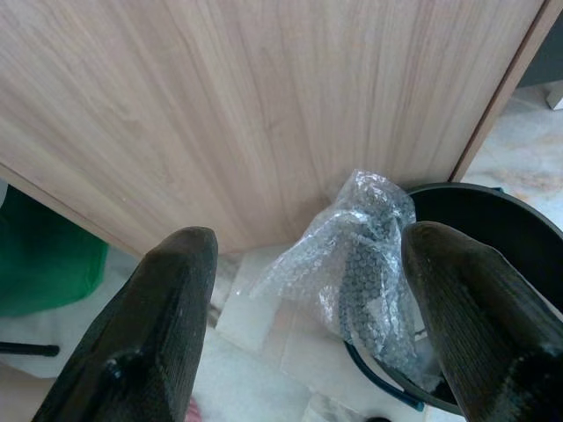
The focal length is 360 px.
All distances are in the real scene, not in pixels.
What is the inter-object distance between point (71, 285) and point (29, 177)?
503 mm

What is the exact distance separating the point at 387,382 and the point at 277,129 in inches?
13.13

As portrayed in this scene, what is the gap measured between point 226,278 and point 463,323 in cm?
72.9

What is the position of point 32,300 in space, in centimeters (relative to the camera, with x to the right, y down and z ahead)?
(-57.7, 20.8, 80.8)

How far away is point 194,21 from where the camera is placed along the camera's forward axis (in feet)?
0.877

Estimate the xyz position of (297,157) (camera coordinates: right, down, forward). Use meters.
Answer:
(0.017, -0.065, 0.447)

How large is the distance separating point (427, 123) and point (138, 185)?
36.5cm

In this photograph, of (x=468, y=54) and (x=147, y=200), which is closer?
(x=468, y=54)

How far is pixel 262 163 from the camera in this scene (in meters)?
0.447

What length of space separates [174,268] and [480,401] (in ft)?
0.209

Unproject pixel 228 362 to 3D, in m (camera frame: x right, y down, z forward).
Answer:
(-0.110, 0.300, 0.696)

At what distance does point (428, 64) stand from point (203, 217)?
37.4 cm

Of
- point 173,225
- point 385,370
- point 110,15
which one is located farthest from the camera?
point 173,225

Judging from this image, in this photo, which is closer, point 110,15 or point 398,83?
point 110,15

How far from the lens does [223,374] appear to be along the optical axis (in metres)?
0.686

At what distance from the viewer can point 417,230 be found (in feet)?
0.313

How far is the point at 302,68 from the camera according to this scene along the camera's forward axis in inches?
12.67

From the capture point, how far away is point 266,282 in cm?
48.1

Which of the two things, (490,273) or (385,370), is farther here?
(385,370)

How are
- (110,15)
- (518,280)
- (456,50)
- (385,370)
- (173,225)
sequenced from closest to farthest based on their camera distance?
1. (518,280)
2. (110,15)
3. (456,50)
4. (385,370)
5. (173,225)

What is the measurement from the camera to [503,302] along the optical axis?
0.201 ft

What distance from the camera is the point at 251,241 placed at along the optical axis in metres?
0.705

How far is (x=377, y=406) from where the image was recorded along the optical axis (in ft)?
2.086
